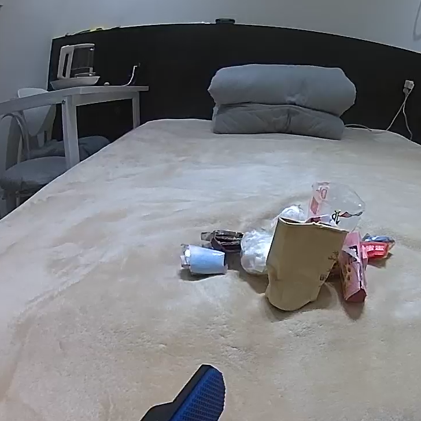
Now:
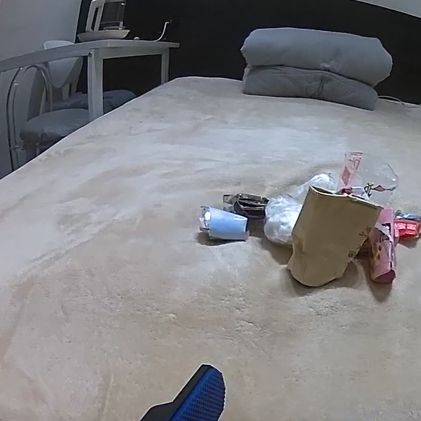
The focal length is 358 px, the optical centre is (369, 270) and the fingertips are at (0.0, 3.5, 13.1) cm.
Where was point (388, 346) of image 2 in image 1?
[365, 359]
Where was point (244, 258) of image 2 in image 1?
[225, 290]
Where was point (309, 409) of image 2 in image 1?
out of view
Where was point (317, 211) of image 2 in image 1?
[288, 240]
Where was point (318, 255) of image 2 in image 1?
[292, 281]
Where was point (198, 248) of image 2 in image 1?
[181, 283]
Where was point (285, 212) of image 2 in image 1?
[259, 244]
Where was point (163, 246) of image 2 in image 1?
[150, 282]
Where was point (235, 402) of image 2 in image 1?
[226, 420]
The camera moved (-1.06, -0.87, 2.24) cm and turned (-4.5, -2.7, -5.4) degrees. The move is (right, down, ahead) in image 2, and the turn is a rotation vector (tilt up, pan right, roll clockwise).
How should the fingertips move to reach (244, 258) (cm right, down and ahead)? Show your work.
Match in image 1: (225, 290)
Lens distortion: too large to triangulate
Depth ≈ 30.9 cm
Right of the camera ≈ -11.3 cm
Down from the camera ≈ -1.0 cm
Offset = (right, down, depth) - fingertips = (-11.3, -1.0, 30.9) - (0.0, 3.5, 13.1) = (-11.3, -4.5, 17.8) cm
Between the fingers? no
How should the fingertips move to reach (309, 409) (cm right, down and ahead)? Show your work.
Match in image 1: out of view, so can't triangulate
Depth ≈ 23.1 cm
Right of the camera ≈ -4.1 cm
Down from the camera ≈ 9.6 cm
Offset = (right, down, depth) - fingertips = (-4.1, 9.6, 23.1) - (0.0, 3.5, 13.1) = (-4.1, 6.1, 10.0) cm
Between the fingers? no
